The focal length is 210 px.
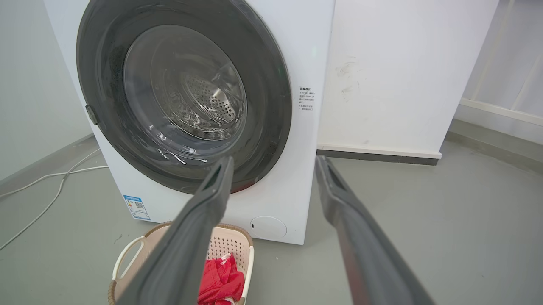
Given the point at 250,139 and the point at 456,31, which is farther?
the point at 456,31

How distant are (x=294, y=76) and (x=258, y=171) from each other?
21.7 cm

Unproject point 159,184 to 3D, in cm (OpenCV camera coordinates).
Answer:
(-32.7, 9.8, 62.9)

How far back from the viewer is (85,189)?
95.4 centimetres

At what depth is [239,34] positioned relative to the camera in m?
0.35

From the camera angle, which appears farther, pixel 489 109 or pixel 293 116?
pixel 489 109

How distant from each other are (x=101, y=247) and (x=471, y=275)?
117.4 centimetres

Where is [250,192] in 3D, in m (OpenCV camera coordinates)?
(-0.050, 0.114, 0.582)

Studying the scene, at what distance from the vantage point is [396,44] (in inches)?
33.09

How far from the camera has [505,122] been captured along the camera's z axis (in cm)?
122.0

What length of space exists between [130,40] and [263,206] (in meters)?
0.50

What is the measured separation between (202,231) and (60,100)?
1525 millimetres

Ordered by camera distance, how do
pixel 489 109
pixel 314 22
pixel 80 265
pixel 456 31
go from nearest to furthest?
pixel 314 22 → pixel 80 265 → pixel 456 31 → pixel 489 109

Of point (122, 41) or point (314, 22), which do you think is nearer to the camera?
point (314, 22)

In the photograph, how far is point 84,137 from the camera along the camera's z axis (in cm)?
124.9

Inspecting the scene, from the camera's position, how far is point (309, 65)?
1.276 feet

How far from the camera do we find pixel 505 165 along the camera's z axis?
1.07 meters

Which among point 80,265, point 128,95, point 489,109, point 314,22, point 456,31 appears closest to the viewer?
point 314,22

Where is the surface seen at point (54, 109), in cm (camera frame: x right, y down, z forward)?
(-113.2, -22.5, 107.3)

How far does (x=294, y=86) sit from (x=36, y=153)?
1.37 m

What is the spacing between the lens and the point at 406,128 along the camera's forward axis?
1004mm

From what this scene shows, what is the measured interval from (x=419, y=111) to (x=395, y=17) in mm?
423

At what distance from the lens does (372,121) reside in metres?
1.02
